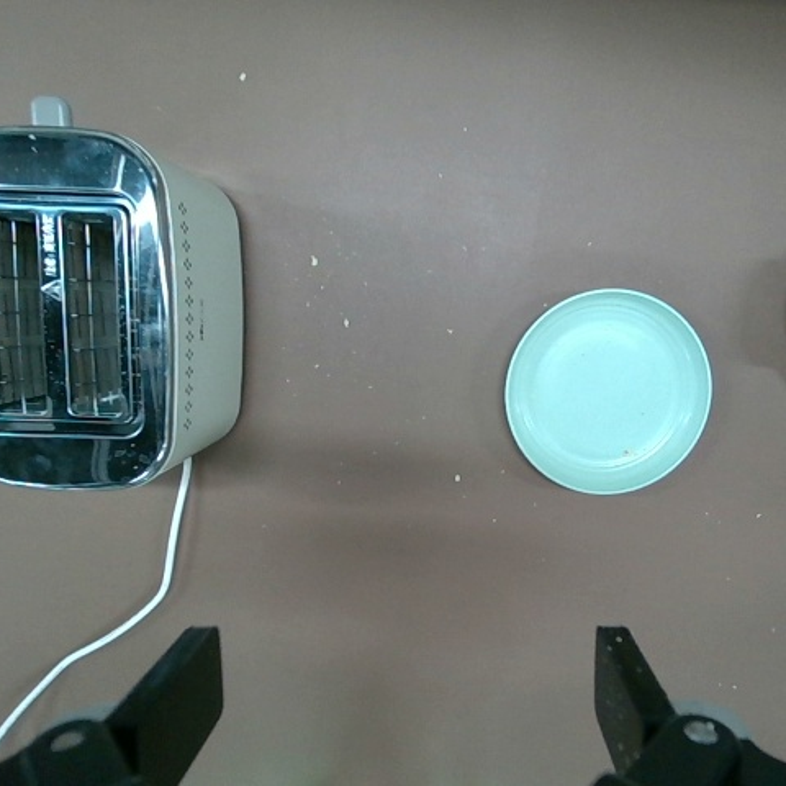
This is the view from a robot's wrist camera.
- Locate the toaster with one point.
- column 85, row 313
